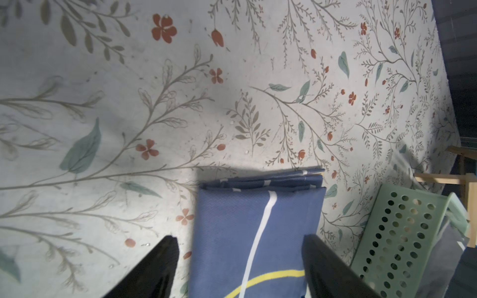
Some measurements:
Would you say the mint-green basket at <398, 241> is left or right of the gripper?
Right.
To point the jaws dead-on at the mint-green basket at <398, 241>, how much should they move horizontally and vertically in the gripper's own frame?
257 mm right, 157 mm down.
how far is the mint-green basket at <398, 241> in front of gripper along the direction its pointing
Approx. 112 mm.
